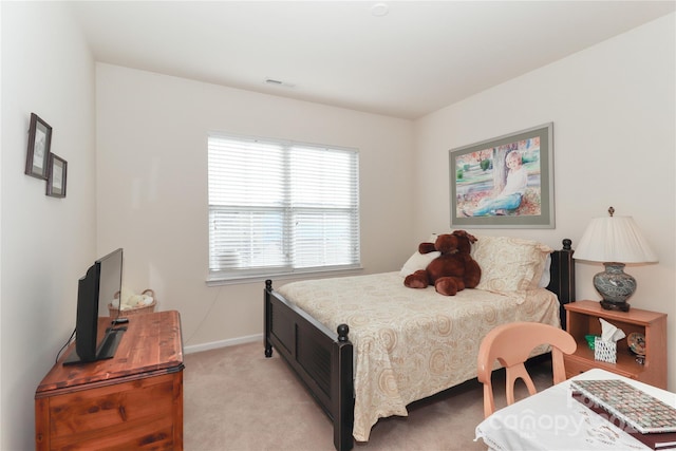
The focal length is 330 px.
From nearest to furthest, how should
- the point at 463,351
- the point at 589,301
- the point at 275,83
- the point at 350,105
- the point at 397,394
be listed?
the point at 397,394
the point at 463,351
the point at 589,301
the point at 275,83
the point at 350,105

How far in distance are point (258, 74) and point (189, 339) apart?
2.64 metres

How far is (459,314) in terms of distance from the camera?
2109 mm

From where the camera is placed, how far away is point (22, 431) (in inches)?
55.1

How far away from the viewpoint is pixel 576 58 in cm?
272

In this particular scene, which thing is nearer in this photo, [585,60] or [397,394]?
[397,394]

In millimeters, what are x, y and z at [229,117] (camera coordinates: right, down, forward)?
(-1121, -1116, 3371)

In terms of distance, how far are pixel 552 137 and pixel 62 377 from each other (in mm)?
3683

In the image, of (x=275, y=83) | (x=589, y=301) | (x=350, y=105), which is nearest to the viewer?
(x=589, y=301)

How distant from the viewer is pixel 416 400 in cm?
191

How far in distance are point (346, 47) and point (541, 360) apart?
2.95 m

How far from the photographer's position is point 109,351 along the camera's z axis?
1580 mm

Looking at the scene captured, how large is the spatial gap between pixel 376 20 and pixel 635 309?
108 inches

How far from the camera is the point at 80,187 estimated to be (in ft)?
7.77

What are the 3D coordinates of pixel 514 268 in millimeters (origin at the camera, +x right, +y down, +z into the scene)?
(1434, 351, 2639)

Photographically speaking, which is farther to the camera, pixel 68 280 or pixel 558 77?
pixel 558 77

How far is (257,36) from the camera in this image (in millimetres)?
2430

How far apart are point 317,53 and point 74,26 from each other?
1.67 meters

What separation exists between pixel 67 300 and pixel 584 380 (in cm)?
261

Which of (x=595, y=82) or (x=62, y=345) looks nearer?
(x=62, y=345)

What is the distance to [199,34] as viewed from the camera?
2.41 meters

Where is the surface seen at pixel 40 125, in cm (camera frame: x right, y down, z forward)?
(-140, -47, 154)

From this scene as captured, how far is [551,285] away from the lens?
9.21ft
